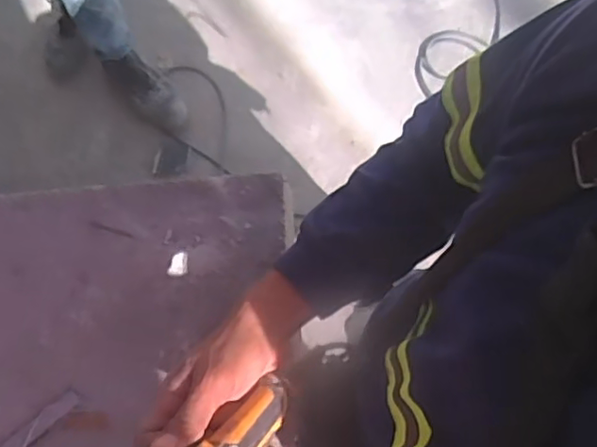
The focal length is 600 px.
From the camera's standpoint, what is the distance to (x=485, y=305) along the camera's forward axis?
12.22 inches

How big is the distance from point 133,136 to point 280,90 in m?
0.403

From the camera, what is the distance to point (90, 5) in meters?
1.299

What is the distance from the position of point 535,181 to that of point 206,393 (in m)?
0.290

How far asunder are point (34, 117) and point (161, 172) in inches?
15.79

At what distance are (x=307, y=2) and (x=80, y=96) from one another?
65.9 cm

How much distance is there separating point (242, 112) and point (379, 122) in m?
0.362

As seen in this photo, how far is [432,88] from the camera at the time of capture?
64.09 inches

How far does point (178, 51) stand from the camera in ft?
5.314

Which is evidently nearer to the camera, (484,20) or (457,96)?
(457,96)

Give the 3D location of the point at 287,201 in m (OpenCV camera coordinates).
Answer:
(-0.014, -0.029, 0.771)

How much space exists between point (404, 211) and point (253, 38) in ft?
4.169

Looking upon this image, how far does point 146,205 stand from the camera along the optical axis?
2.532 ft

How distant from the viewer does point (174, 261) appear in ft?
2.463

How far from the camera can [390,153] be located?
1.674ft

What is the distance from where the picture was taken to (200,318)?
2.439 feet

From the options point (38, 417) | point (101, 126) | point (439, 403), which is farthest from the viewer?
point (101, 126)

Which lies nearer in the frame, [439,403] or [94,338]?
[439,403]

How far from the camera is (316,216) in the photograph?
53.6 centimetres

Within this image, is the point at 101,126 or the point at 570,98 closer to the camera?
the point at 570,98

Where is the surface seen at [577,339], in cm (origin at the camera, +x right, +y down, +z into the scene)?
(11.3, 4.7, 24.4)

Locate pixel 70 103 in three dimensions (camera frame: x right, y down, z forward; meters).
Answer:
(-0.581, -0.308, 1.547)

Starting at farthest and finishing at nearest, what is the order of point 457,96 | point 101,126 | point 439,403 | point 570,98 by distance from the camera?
point 101,126
point 457,96
point 439,403
point 570,98
